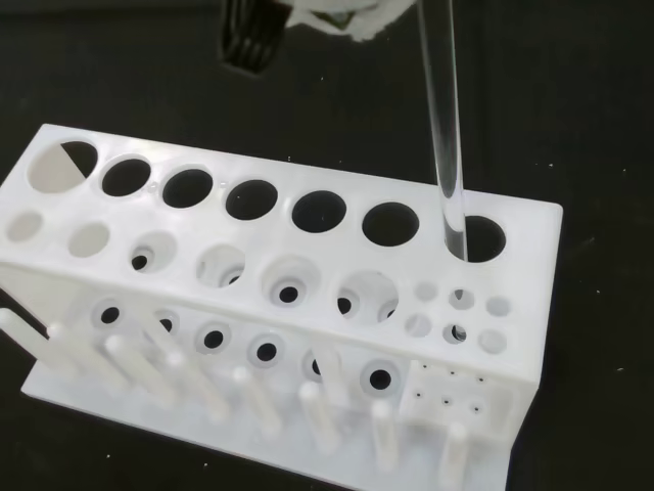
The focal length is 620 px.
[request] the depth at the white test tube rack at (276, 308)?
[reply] 21.9 cm
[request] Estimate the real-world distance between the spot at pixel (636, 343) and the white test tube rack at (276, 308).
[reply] 17.4 cm
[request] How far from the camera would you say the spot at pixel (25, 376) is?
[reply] 31.5 cm
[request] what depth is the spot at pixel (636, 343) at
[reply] 28.7 cm
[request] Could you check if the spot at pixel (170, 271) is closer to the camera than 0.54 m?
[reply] yes
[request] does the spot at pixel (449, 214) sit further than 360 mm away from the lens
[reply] no
